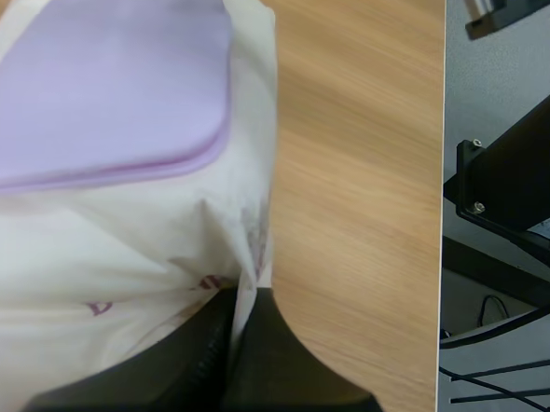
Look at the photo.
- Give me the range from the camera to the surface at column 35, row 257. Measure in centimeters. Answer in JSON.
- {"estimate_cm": 14.4}
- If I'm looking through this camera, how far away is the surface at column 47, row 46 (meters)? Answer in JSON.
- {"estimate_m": 0.191}
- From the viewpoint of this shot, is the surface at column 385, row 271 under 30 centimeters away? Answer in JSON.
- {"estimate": true}
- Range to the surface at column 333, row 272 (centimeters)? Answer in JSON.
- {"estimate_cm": 19.9}
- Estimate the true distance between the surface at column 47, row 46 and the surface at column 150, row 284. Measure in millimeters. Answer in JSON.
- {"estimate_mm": 141}
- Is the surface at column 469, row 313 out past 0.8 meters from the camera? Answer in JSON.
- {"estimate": true}
